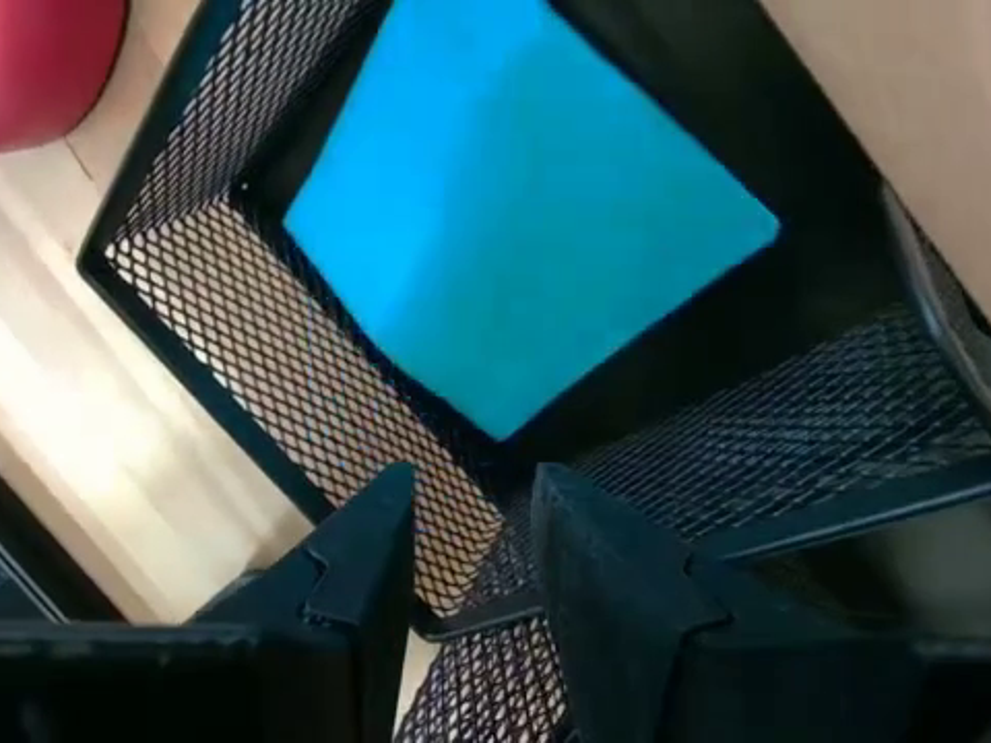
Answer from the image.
> Which direction and how far sideways to align the fingertips with the organizer @ [246, 320]?
1. right by 4.6 centimetres 2. left by 4.6 centimetres
2.
> What is the remaining forward travel for the fingers to reach the organizer @ [246, 320]?
1. 3.9 centimetres 2. 2.5 centimetres
1.
> Determine, in the wrist camera frame, whether the TCP must shift up or down to point straight at the organizer @ [246, 320].
1. up 2. down
1.
